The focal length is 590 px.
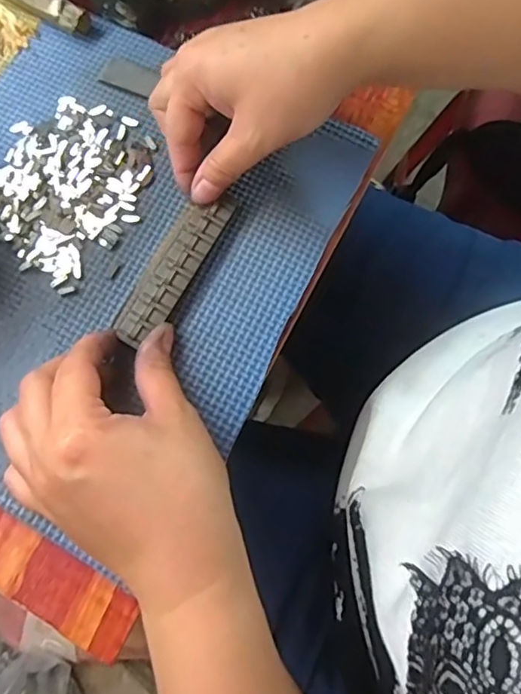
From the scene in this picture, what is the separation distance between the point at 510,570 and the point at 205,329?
0.178 meters

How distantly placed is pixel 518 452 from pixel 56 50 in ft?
1.119

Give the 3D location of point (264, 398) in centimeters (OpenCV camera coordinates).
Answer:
(0.4, 8.3, 105.6)

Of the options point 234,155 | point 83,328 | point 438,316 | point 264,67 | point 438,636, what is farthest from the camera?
point 438,316

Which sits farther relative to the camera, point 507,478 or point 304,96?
point 304,96

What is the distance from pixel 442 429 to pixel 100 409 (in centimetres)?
18.7

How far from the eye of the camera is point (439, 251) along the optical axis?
1.495 ft

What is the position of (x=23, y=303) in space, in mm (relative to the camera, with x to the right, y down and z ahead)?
(-132, -25, 321)

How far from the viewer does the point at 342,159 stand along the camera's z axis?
340 mm

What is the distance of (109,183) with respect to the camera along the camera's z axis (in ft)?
1.085

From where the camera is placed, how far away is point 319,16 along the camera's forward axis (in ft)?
0.805

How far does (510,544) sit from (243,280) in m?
0.177

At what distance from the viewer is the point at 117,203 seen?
0.330 meters

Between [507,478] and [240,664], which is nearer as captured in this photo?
[507,478]

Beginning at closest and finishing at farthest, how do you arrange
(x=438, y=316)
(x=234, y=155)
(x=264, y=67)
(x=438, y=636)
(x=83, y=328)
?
(x=438, y=636)
(x=264, y=67)
(x=234, y=155)
(x=83, y=328)
(x=438, y=316)

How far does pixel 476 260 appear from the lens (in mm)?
452

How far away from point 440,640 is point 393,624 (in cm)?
6.3

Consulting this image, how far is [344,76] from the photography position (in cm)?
25.5

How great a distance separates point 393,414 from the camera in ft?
1.277

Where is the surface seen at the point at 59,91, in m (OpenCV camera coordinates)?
(-0.126, -0.160, 0.343)

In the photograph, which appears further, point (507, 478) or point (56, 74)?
point (56, 74)

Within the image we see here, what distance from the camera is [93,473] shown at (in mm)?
244

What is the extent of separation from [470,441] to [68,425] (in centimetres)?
19.5
